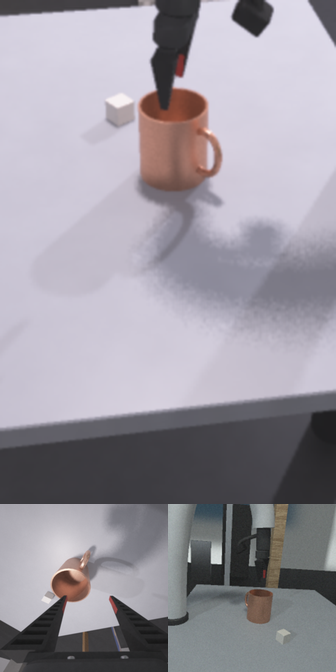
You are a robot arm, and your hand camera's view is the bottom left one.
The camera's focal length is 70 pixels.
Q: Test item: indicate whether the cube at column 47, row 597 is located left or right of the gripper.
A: Left.
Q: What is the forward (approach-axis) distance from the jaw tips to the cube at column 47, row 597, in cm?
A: 12.0 centimeters.
